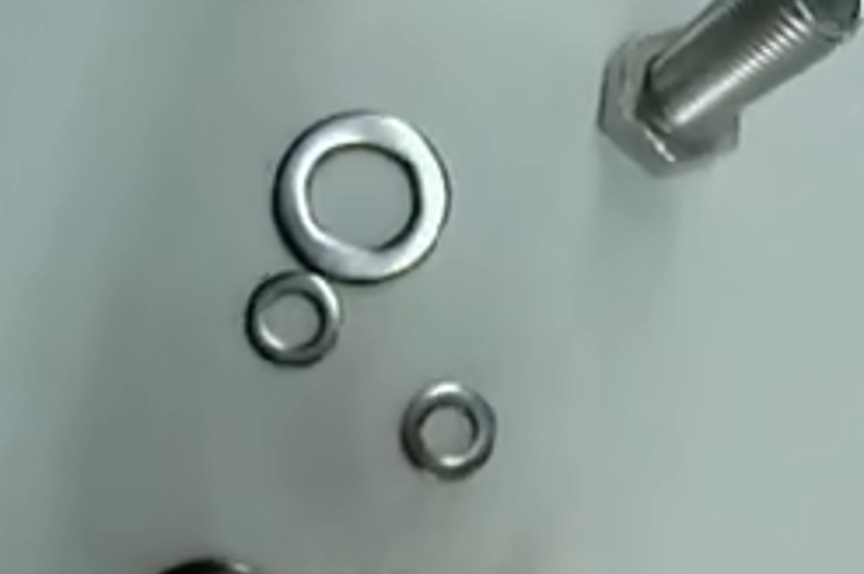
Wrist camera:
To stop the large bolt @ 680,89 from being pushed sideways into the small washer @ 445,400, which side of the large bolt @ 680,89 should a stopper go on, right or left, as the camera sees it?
left

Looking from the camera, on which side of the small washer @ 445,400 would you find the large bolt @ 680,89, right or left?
right

